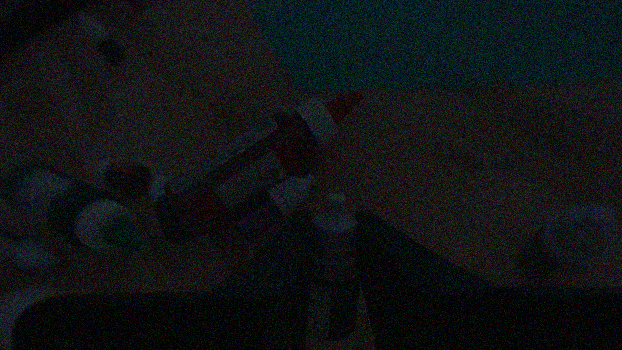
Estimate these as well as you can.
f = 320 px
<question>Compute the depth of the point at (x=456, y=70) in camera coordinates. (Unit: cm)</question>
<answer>about 19 cm</answer>
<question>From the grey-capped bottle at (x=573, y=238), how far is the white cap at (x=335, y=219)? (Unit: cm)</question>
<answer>about 8 cm</answer>
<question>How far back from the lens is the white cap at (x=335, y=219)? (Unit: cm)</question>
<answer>about 10 cm</answer>
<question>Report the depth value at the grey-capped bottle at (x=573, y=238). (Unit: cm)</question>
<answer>about 10 cm</answer>
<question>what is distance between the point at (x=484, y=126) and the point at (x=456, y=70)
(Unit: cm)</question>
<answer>about 4 cm</answer>
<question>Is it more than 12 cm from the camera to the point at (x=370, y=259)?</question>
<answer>no</answer>
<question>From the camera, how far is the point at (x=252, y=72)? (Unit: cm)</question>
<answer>about 26 cm</answer>
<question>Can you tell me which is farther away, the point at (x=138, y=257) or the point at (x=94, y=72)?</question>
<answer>the point at (x=94, y=72)</answer>
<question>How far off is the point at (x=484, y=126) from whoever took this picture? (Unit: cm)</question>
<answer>about 18 cm</answer>
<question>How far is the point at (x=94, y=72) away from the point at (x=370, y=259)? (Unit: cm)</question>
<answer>about 36 cm</answer>
